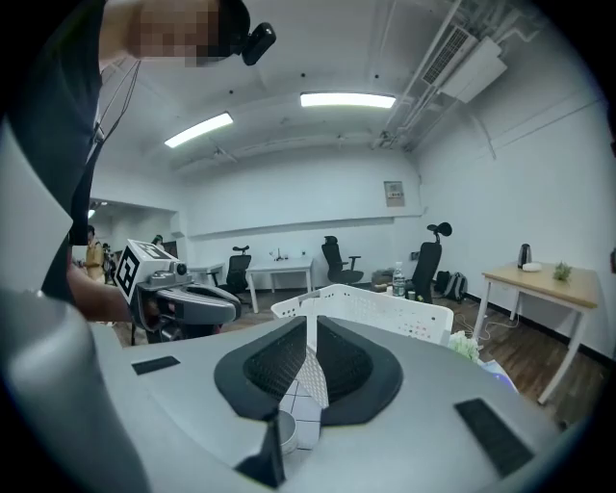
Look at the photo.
how far away is the spot at pixel 241,324 from the camera in this shot
(in feet) -> The depth is 6.3 feet.
What depth would a depth sensor at the camera report for the spot at pixel 280,158 in feet? -> 9.2 feet, roughly.
What's the camera's distance to the spot at pixel 295,165 in feet? -> The camera is 9.2 feet from the spot at pixel 295,165.
Which is the closer of the two, the spot at pixel 220,169 or the spot at pixel 333,132? -> Looks like the spot at pixel 333,132.
Tell me the distance from the viewpoint to the spot at pixel 284,216. (in feet) -> It's about 9.6 feet away.
Find the depth of the spot at pixel 323,248. (in feet) -> Roughly 8.5 feet from the viewpoint.
I want to know how far the spot at pixel 323,248 is from the spot at pixel 280,158. (in feet) -> I'd say 7.0 feet.
